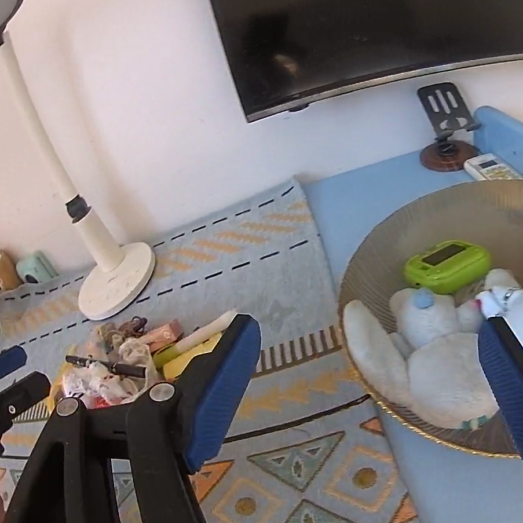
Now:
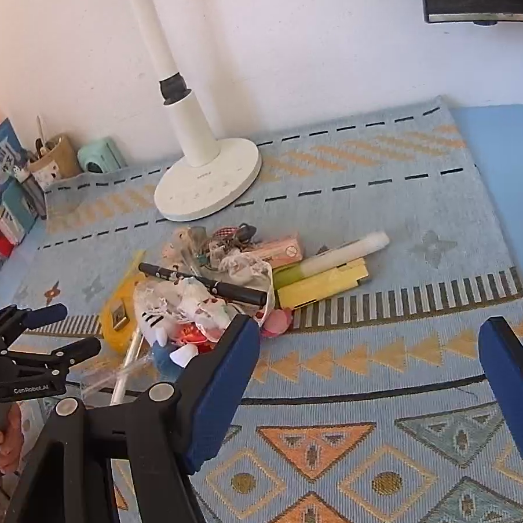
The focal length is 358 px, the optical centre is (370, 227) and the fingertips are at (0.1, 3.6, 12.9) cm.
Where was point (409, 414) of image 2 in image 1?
[257, 451]
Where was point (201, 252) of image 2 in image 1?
[106, 342]
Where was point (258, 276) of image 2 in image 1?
[142, 356]
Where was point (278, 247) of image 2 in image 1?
[157, 332]
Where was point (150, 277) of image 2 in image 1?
[73, 365]
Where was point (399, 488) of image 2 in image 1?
[254, 510]
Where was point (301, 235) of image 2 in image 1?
[179, 320]
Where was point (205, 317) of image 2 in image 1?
[106, 389]
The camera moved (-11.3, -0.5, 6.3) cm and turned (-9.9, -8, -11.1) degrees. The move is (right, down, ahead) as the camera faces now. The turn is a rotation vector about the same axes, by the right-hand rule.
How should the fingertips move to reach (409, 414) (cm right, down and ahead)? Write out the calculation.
Match in image 1: (257, 451)
Lens distortion: too large to triangulate
Estimated depth ≈ 21.7 cm
Right of the camera ≈ 2.6 cm
Down from the camera ≈ 12.7 cm
Offset = (right, down, depth) − fingertips = (2.6, 12.7, 21.7) − (0.1, 3.6, 12.9) = (2.5, 9.1, 8.8) cm
Is that point where the fingertips would close? no
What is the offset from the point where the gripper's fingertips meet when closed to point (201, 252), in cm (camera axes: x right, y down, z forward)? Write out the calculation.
Match in image 1: (106, 342)
Lens distortion: too large to triangulate
Estimated depth ≈ 28.2 cm
Right of the camera ≈ -14.5 cm
Down from the camera ≈ 2.1 cm
Offset = (right, down, depth) − fingertips = (-14.5, 2.1, 28.2) − (0.1, 3.6, 12.9) = (-14.6, -1.5, 15.3) cm
Is that point where the fingertips would close? no
